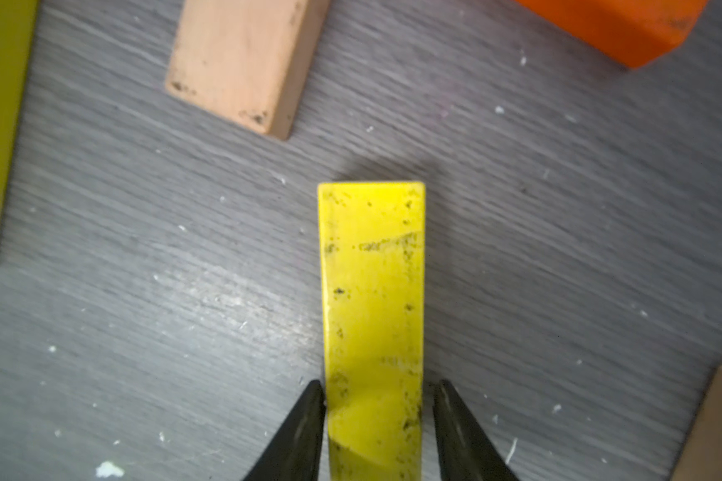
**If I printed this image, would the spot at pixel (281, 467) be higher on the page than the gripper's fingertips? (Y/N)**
N

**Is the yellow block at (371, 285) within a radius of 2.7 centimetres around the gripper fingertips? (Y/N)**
N

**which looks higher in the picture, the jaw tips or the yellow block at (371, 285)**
the yellow block at (371, 285)

